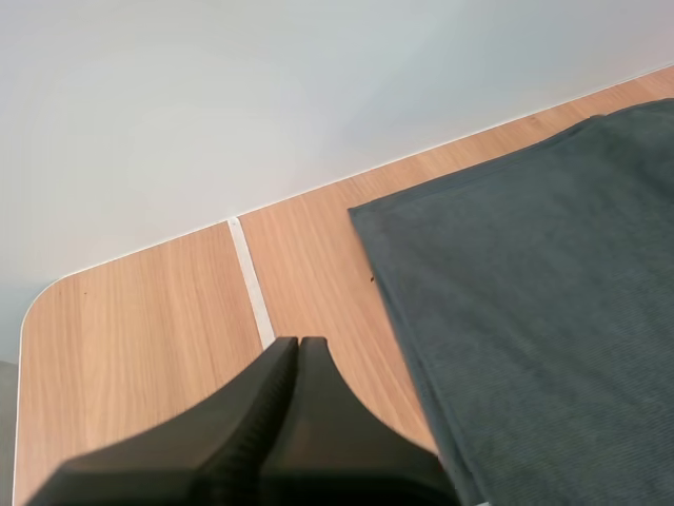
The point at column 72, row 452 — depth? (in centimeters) About 32.6 centimeters.
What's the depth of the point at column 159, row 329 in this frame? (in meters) About 0.368 meters from the camera.
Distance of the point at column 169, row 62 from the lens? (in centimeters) That's 26.0 centimeters.
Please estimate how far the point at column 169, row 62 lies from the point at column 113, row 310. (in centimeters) About 23.9 centimeters, straight-line.
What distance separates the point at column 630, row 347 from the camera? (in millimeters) 316 millimeters from the camera.
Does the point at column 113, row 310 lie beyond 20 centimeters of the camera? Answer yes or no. Yes.
